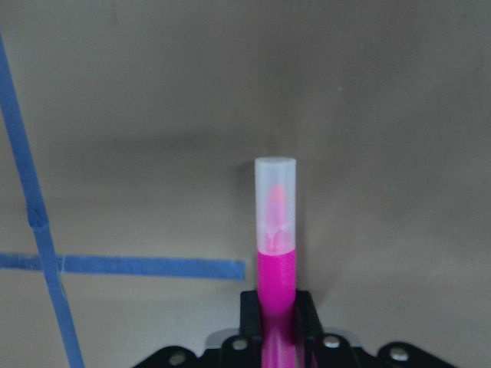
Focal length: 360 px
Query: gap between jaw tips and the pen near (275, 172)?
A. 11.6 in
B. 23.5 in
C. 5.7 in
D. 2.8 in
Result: D. 2.8 in
